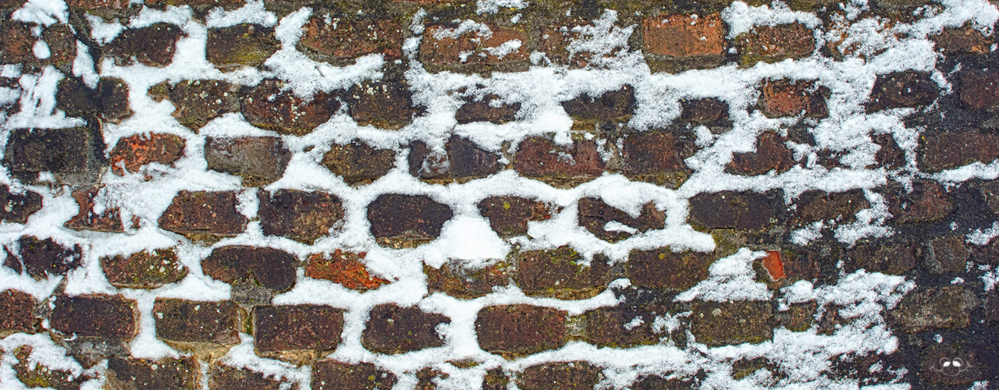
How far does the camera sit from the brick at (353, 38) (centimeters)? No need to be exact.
Close to 138 centimeters.
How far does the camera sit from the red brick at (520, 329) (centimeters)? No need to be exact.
Close to 144 centimeters.
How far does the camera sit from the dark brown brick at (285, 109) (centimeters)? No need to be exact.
Close to 139 centimeters.
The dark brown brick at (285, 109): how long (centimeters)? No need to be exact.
19 centimeters end to end.
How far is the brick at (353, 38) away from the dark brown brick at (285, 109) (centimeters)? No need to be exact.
I'd say 21 centimeters.
